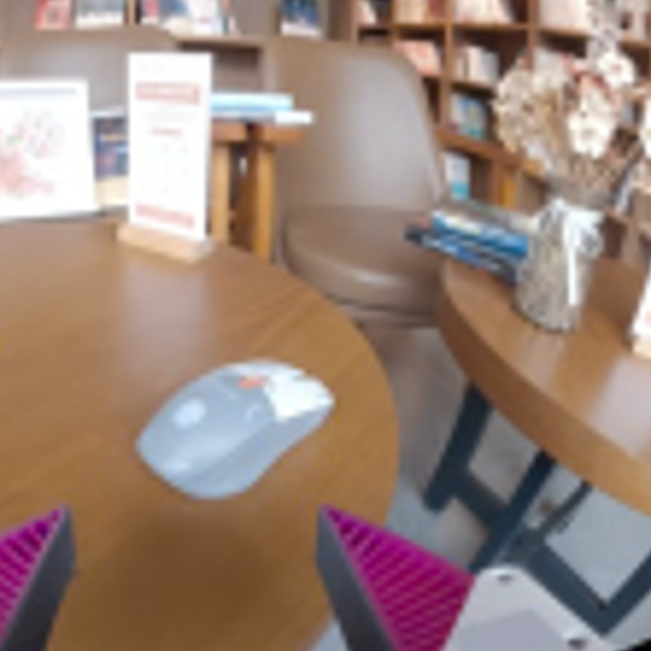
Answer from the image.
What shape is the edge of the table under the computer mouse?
The table has a curved, rounded edge.

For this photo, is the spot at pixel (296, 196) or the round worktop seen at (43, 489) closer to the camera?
the round worktop seen at (43, 489)

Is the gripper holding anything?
No, nothing.

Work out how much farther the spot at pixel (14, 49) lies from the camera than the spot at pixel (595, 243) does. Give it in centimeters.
41.4 cm

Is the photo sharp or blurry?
The photo is blurry and looks low in resolution.

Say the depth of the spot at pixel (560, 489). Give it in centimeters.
108.1 cm

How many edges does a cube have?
A cube has twelve edges.

